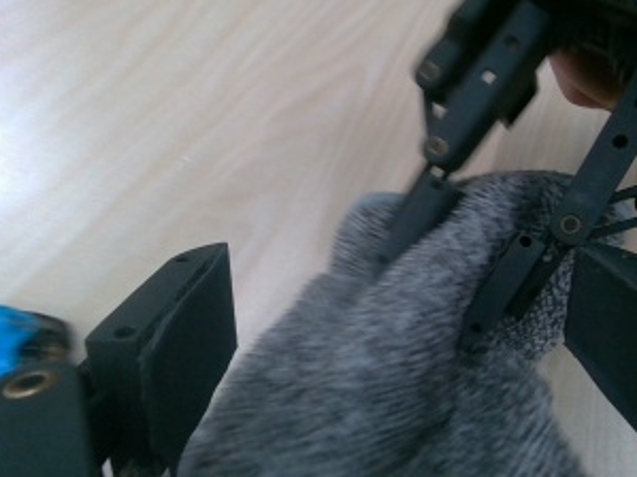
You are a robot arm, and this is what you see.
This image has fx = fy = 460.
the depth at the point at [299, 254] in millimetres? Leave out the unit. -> 187
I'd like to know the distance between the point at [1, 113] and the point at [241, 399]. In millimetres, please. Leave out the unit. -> 208
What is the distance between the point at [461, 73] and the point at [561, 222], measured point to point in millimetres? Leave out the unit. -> 62
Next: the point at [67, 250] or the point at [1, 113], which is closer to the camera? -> point at [67, 250]
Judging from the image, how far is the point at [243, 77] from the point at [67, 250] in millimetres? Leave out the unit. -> 126
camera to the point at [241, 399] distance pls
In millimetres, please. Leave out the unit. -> 102
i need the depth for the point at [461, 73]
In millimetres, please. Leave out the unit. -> 138
